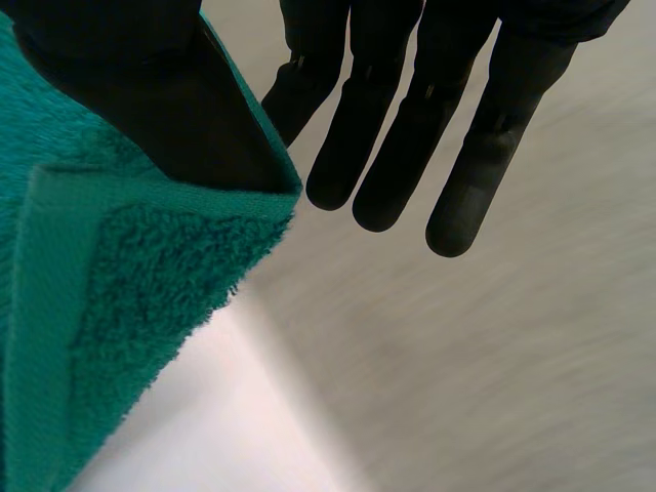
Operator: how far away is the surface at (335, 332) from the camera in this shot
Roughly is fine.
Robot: Around 20 inches.
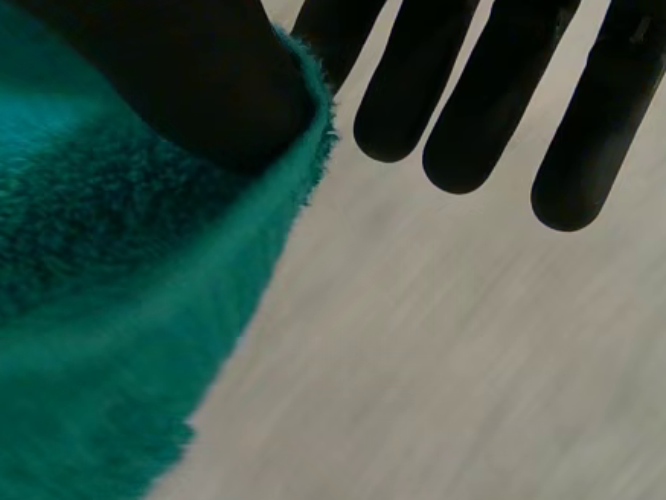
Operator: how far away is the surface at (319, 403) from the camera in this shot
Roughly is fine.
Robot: Around 20 inches.
